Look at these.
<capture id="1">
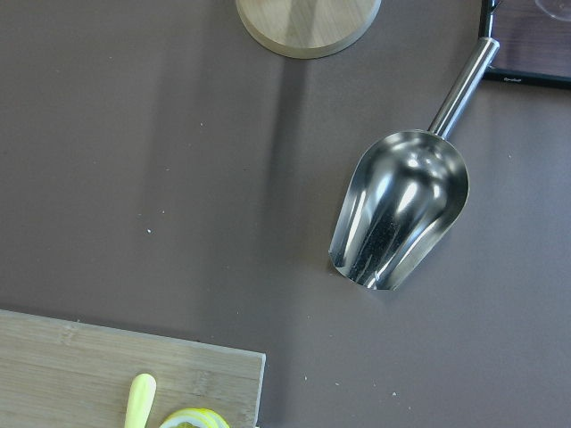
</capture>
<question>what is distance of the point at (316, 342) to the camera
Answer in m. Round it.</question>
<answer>0.39 meters</answer>
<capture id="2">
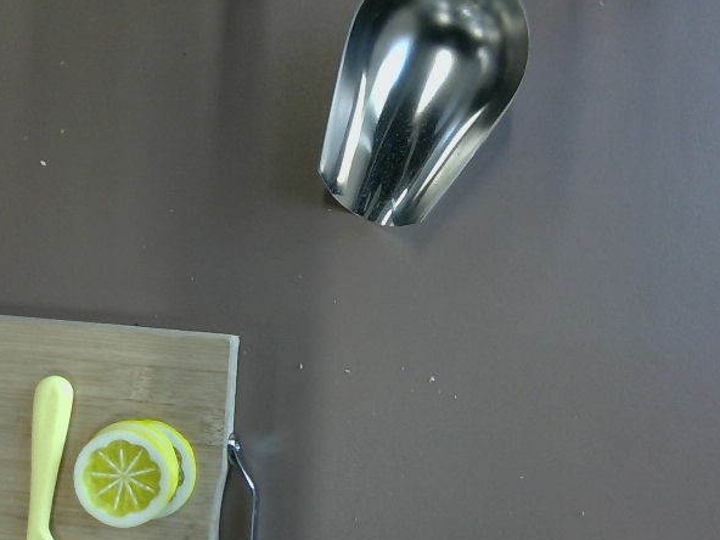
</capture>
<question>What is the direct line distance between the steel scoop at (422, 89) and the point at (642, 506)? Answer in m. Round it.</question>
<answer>0.28 meters</answer>
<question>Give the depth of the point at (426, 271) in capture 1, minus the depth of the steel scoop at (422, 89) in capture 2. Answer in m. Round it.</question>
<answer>0.07 meters</answer>
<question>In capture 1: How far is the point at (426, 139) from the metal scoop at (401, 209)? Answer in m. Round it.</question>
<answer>0.07 meters</answer>
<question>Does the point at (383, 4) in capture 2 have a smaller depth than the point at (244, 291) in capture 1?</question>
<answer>yes</answer>
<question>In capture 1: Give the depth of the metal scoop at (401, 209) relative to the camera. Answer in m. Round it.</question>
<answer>0.37 meters</answer>
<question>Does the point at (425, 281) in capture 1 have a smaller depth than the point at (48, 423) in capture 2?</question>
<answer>no</answer>
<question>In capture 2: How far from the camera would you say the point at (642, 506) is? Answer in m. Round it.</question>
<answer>0.34 meters</answer>
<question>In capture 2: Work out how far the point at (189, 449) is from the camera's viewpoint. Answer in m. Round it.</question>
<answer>0.34 meters</answer>
